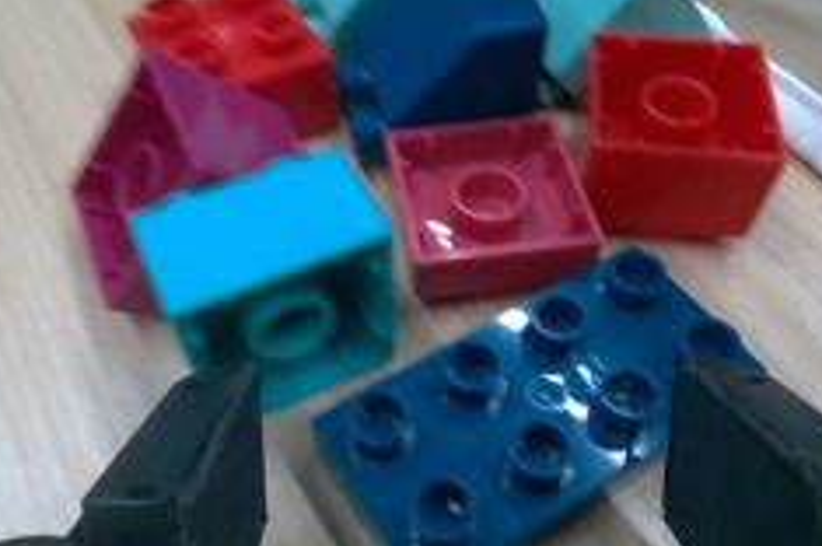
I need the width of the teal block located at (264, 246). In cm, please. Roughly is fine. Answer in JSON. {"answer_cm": 3}
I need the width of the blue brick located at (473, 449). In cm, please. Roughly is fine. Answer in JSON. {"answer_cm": 3}
